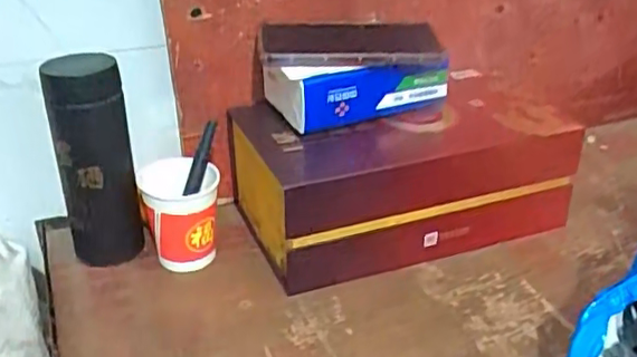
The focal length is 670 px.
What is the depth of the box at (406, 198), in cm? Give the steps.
Edge pixels: (236, 201), (579, 163)
True size ≈ 34.2 cm
Apparent size = √((579 − 236)² + (201 − 163)²) = 345 px
Depth = focal length × true size / apparent size = 670 × 34.2 / 345 = 66.4 cm
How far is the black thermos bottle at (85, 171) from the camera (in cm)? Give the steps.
Edge pixels: (74, 53), (117, 264)
True size ≈ 19.1 cm
Apparent size = √((117 − 74)² + (264 − 53)²) = 215 px
Depth = focal length × true size / apparent size = 670 × 19.1 / 215 = 59.5 cm
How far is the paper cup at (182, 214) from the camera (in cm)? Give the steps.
Edge pixels: (178, 156), (178, 272)
True size ≈ 10.6 cm
Apparent size = 272 − 156 = 116 px
Depth = focal length × true size / apparent size = 670 × 10.6 / 116 = 61.2 cm
